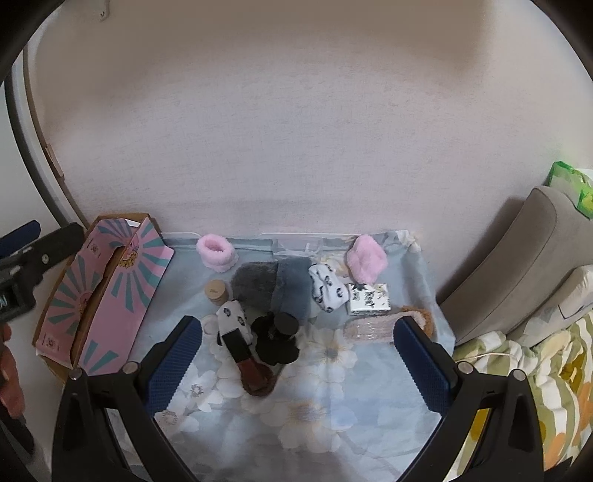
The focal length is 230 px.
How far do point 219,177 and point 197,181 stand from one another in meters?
0.03

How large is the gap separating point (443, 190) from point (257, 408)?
0.33 m

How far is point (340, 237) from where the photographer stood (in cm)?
31.7

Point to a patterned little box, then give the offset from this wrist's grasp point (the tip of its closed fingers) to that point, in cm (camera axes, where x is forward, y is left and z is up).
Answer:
(370,299), offset (12.9, -8.7, -2.2)

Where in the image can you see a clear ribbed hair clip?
(371,328)

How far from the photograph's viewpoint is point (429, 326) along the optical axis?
231mm

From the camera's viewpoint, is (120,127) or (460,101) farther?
(120,127)

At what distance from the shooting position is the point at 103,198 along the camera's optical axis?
0.29 meters

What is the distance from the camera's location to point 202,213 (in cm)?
30.7

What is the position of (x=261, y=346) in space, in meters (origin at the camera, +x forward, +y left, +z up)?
(0.228, 0.037, -0.104)

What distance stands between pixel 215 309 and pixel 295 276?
108 mm

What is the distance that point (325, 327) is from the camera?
0.797 ft

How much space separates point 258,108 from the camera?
0.644ft

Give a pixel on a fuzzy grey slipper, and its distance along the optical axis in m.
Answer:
(272, 287), 0.276 m

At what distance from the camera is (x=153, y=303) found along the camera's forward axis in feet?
0.86

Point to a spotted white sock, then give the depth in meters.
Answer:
(232,315), 0.252 meters

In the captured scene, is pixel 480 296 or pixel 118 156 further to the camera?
pixel 480 296

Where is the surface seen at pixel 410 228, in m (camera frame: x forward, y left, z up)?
(0.293, -0.160, 0.031)

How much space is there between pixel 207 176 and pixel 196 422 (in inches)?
11.29

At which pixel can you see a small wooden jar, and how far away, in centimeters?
(216, 291), 27.0 centimeters

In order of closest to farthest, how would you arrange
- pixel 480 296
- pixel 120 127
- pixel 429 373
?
1. pixel 429 373
2. pixel 120 127
3. pixel 480 296

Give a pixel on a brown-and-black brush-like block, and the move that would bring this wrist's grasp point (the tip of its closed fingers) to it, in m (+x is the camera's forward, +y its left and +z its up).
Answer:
(247,360), offset (0.087, 0.053, -0.079)

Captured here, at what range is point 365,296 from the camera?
262 mm
